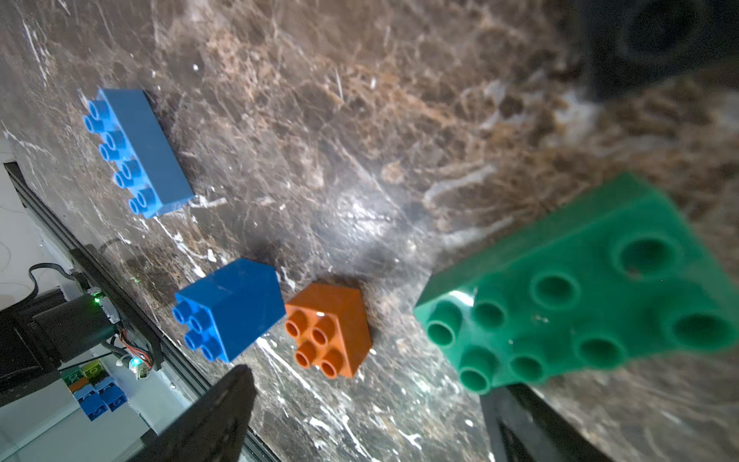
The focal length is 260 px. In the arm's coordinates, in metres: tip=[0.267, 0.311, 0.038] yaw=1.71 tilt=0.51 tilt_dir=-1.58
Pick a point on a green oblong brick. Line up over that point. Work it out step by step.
Green oblong brick: at (580, 288)
Spot straight below the gripper: (399, 329)
Gap right in the picture ≈ 0.050 m
Gap up in the picture ≈ 0.052 m
Picture right, in the arm's axes = (cos(yaw), sin(yaw)) = (cos(1.71), sin(1.71)) = (-0.139, 0.990)
Picture up, in the arm's axes = (-sin(yaw), cos(yaw)) = (-0.990, -0.139)
Move = gap right × picture right + gap up × picture up = 0.050 × (-0.139, 0.990) + 0.052 × (-0.990, -0.139) = (-0.058, 0.042) m
Goal = tip + move = (0.267, 0.311) + (-0.058, 0.042) = (0.209, 0.353) m
Distance to move = √((-0.058)² + 0.042²) = 0.072 m
Lined up before moving (within 0.02 m)? 0.072 ≥ 0.02, so no
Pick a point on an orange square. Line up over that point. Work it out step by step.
Orange square: at (327, 330)
Spot straight below the gripper: (399, 329)
Gap right in the picture ≈ -0.023 m
Gap up in the picture ≈ 0.006 m
Picture right, in the arm's axes = (cos(yaw), sin(yaw)) = (cos(1.71), sin(1.71)) = (-0.139, 0.990)
Picture up, in the arm's axes = (-sin(yaw), cos(yaw)) = (-0.990, -0.139)
Move = gap right × picture right + gap up × picture up = -0.023 × (-0.139, 0.990) + 0.006 × (-0.990, -0.139) = (-0.003, -0.024) m
Goal = tip + move = (0.267, 0.311) + (-0.003, -0.024) = (0.264, 0.287) m
Distance to move = √((-0.003)² + (-0.024)²) = 0.024 m
Lined up before moving (within 0.02 m)? 0.024 ≥ 0.02, so no
